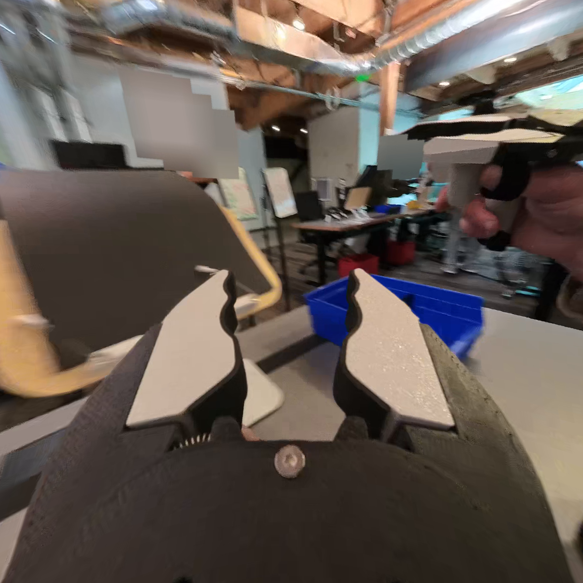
- How far into the scene is the grey table at (521, 379), counting from the camera?
[A] 232 mm [B] 404 mm
- B
- Estimate the camera's range to the blue bin at (442, 309).
[A] 261 mm [B] 526 mm
- B
- delta depth the spot at pixel (417, 233) vs the spot at pixel (13, 228)?
[A] 406 mm [B] 1785 mm [C] 3745 mm [D] 851 mm
- C
- Work out which of the spot at pixel (567, 347) and the spot at pixel (7, 542) is closer to the camera.
[A] the spot at pixel (567, 347) [B] the spot at pixel (7, 542)
- B
- Taking depth into account, what's the distance between the blue bin at (442, 309) and the grey table at (521, 379)?
[A] 267 mm [B] 171 mm
- B
- Estimate the camera's range to the spot at pixel (400, 193).
[A] 1532 mm [B] 6369 mm [C] 3123 mm
- C
